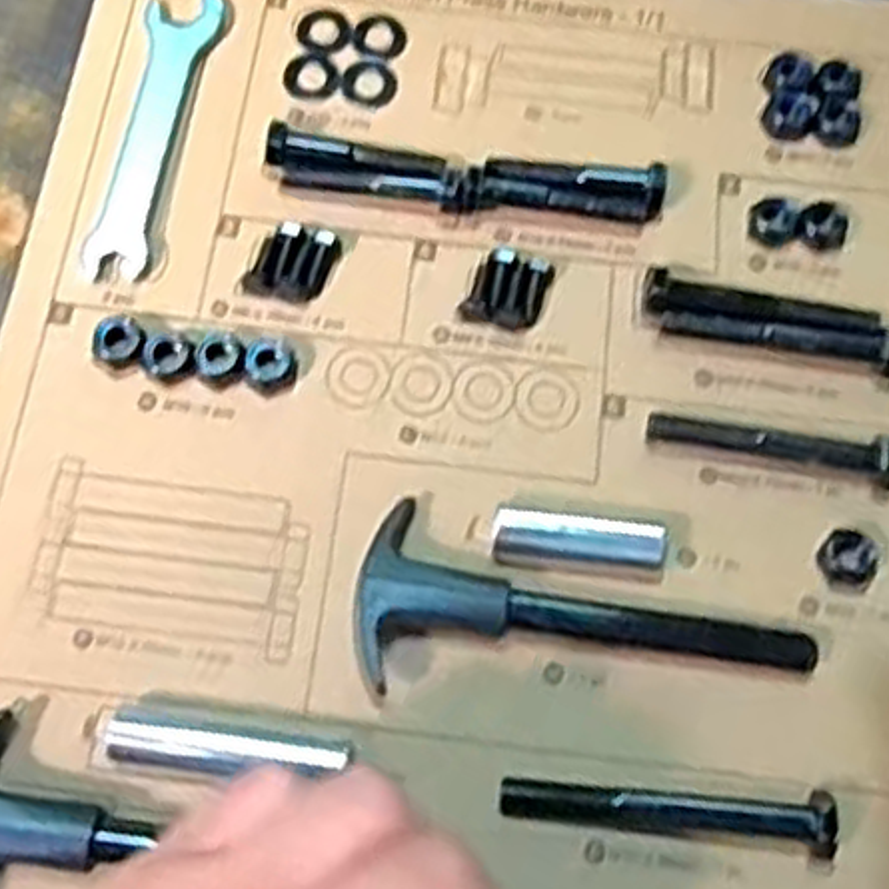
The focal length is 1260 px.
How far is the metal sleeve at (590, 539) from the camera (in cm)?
37.4
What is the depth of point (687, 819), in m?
0.338
